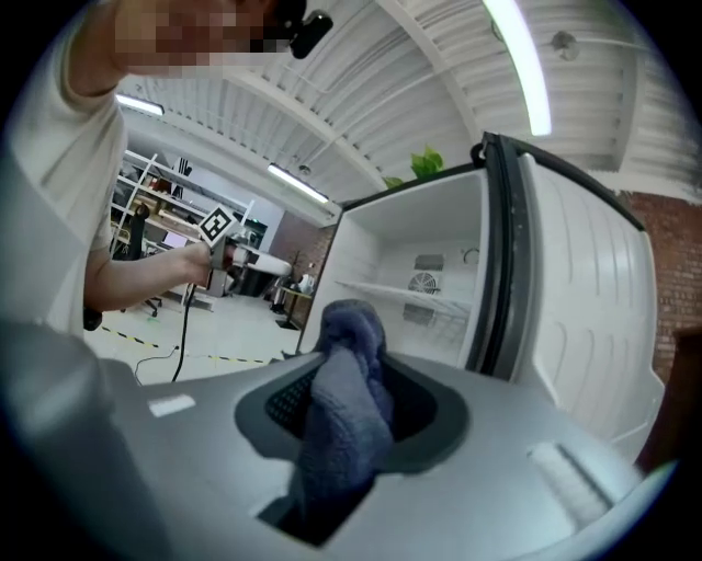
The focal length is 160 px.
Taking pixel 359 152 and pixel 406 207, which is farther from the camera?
pixel 359 152

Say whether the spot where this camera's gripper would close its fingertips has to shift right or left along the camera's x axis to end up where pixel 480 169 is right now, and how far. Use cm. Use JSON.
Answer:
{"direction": "right", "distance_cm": 20.4}

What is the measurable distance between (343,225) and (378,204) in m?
0.132

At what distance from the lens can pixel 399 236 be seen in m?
0.483

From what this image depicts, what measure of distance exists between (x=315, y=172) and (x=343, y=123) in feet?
3.878

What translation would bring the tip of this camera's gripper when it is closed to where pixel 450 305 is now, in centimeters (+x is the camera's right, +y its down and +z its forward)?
(17.5, 0.2, 15.1)

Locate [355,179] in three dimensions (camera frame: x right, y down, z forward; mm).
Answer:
(56, -1598, 2576)

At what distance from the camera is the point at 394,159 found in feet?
6.499

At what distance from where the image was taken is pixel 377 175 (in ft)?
7.637

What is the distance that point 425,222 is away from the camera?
374 millimetres

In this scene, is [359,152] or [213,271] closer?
[213,271]

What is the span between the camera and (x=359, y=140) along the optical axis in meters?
1.840

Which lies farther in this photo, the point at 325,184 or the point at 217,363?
the point at 325,184

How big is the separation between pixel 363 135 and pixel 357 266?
2137 millimetres

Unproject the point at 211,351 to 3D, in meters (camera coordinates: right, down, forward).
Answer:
(-1.417, 0.783, 1.260)

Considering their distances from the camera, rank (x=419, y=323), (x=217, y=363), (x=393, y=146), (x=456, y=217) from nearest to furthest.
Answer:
1. (x=456, y=217)
2. (x=419, y=323)
3. (x=217, y=363)
4. (x=393, y=146)

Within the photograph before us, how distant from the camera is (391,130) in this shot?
1.556m

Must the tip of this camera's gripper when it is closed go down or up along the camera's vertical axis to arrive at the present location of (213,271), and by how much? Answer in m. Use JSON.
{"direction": "up", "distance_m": 0.056}

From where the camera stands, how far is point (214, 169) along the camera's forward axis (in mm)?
2349

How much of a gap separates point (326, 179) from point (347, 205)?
9.192 feet

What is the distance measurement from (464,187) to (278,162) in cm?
338.6

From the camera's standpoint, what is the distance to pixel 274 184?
3028mm

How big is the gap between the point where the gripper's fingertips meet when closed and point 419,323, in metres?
0.355

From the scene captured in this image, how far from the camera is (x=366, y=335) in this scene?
0.312ft

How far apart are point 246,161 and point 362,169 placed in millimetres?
2172

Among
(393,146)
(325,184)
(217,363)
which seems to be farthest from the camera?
(325,184)

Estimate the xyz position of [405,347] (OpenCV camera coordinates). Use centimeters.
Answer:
(14.0, 20.0, 40.6)
